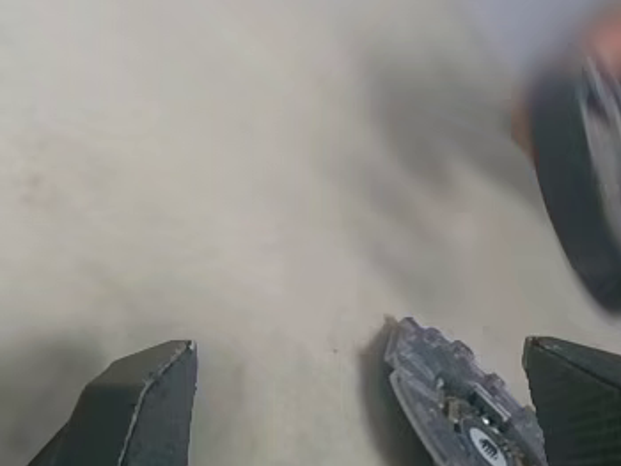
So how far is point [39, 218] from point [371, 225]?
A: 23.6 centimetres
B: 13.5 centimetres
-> B
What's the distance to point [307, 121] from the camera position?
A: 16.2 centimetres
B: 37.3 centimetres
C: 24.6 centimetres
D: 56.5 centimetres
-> C
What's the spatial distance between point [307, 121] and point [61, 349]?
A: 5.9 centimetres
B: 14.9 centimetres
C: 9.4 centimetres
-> B
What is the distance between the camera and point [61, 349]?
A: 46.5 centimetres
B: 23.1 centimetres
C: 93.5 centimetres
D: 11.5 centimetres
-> D
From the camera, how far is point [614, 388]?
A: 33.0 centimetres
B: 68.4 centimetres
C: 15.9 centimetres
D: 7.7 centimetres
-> D
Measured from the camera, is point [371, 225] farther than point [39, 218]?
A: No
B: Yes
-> B
